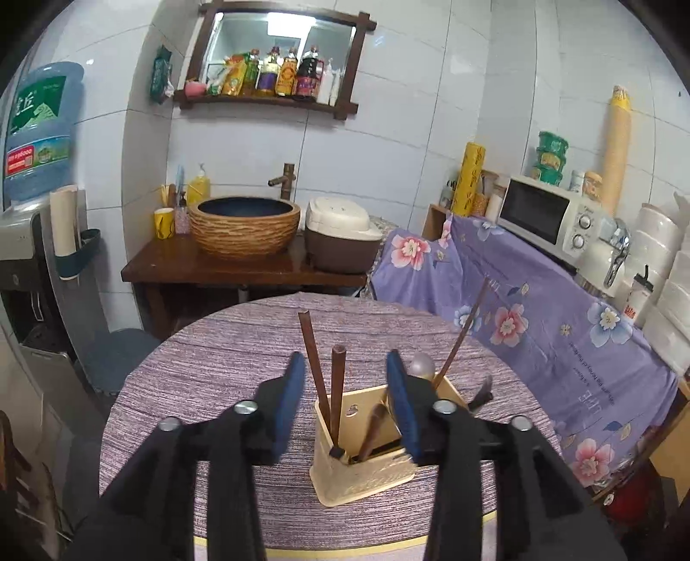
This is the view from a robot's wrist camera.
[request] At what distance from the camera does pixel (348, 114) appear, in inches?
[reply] I'd estimate 38.1 in.
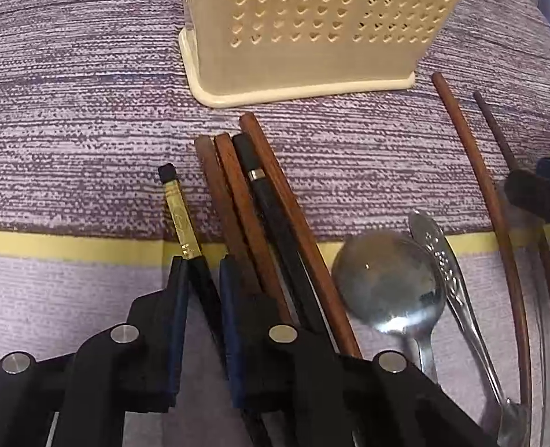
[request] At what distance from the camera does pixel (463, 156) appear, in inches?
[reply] I'd estimate 7.1 in.
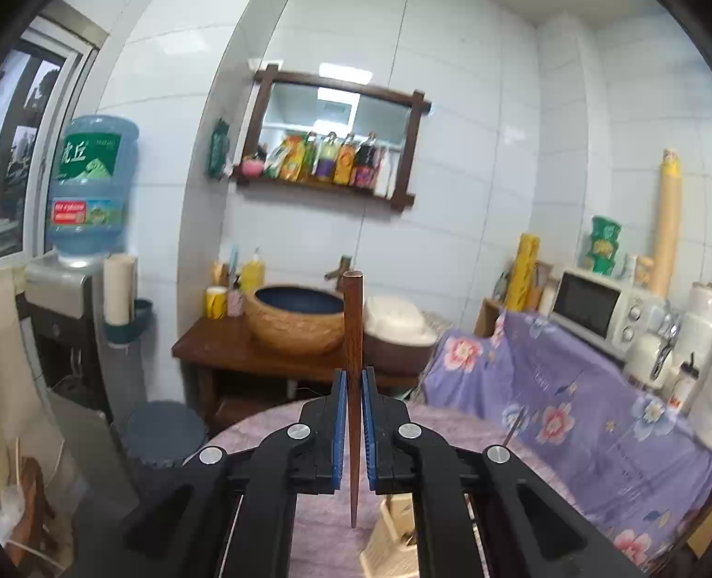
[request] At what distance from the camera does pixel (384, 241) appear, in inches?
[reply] I'd estimate 48.5 in.
